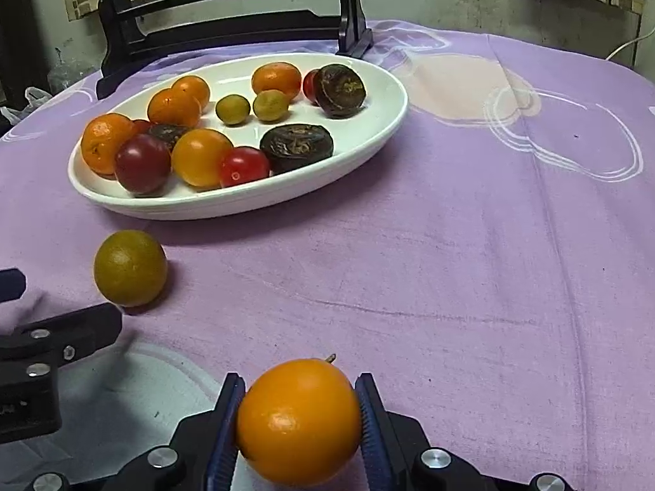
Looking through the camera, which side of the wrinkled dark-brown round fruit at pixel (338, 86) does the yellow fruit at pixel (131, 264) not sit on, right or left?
right

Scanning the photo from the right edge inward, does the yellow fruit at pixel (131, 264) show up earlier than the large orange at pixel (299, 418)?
no

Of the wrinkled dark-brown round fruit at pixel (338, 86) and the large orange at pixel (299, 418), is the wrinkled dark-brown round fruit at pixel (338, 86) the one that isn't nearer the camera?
yes

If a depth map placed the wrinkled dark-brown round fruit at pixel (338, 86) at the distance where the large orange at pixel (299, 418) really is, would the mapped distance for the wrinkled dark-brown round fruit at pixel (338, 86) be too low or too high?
too low

